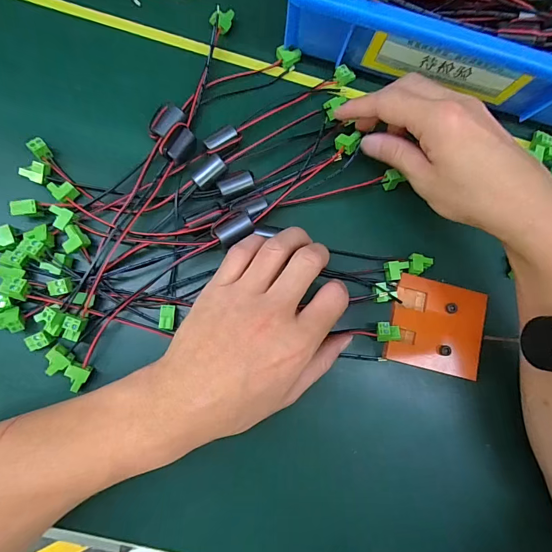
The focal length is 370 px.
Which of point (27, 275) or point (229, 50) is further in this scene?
point (229, 50)

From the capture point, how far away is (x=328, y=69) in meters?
0.328

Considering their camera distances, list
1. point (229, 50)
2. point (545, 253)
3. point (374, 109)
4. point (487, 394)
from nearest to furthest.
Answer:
1. point (545, 253)
2. point (374, 109)
3. point (487, 394)
4. point (229, 50)

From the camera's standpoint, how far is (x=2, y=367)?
0.882 ft

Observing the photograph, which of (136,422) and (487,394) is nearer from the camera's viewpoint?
(136,422)

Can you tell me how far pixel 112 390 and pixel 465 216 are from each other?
0.255m

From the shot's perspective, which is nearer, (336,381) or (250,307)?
(250,307)

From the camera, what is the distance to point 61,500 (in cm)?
21.1

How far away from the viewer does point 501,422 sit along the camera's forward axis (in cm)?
28.9

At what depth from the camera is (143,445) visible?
216mm

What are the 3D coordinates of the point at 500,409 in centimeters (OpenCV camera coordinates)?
(17.6, 10.4, 28.9)

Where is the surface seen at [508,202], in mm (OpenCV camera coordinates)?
(140, -44, 221)

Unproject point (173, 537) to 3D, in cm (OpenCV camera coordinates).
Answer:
(-7.1, 18.1, 25.5)

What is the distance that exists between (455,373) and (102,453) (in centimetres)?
25.7

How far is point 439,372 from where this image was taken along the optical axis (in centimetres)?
29.4

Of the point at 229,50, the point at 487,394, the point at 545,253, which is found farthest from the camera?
the point at 229,50

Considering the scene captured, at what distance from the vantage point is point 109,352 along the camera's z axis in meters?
0.281

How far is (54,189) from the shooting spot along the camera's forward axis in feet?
0.920

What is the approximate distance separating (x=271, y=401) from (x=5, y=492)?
0.158m

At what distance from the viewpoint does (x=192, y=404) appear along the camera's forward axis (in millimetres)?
222

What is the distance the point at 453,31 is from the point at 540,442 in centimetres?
30.8

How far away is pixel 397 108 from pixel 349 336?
165mm

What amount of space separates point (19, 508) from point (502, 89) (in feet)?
1.494
